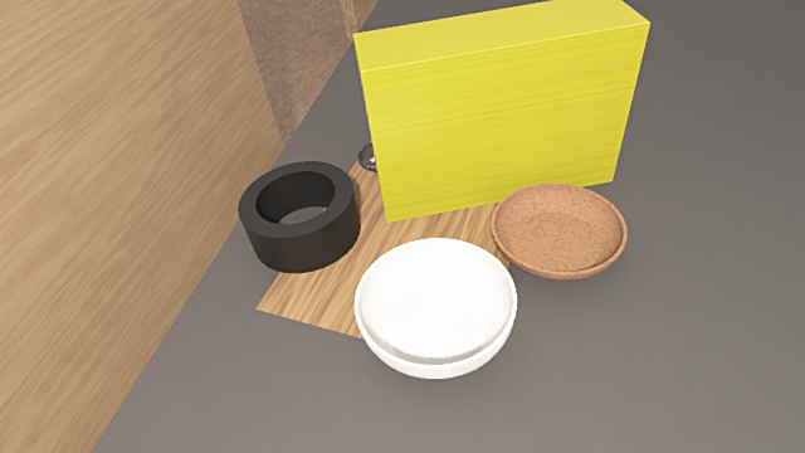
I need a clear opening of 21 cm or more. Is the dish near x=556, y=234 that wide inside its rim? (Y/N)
N

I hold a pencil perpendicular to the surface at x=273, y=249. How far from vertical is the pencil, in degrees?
90

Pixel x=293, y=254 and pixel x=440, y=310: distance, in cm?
14

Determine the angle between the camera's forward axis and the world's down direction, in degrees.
46

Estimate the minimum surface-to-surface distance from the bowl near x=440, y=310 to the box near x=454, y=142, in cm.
7

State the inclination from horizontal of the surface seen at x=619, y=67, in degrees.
90

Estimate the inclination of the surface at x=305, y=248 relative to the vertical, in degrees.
0

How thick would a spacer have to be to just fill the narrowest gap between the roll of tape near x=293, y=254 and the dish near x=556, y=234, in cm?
13

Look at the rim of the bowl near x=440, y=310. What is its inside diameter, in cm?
12

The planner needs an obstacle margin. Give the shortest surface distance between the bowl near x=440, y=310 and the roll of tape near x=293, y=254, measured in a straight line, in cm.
6

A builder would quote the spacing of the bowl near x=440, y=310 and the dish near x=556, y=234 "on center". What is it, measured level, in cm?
14

